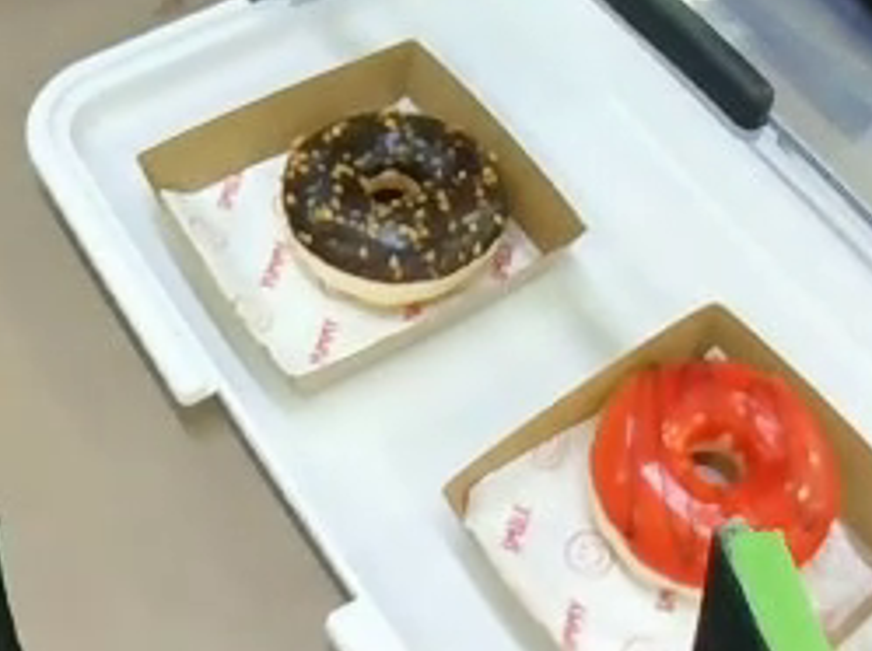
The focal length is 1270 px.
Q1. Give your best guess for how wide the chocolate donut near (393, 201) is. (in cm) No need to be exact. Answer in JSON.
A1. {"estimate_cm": 9}

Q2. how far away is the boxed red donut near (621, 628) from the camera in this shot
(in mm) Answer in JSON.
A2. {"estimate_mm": 431}

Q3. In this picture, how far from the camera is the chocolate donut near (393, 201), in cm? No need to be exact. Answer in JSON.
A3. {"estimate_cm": 51}

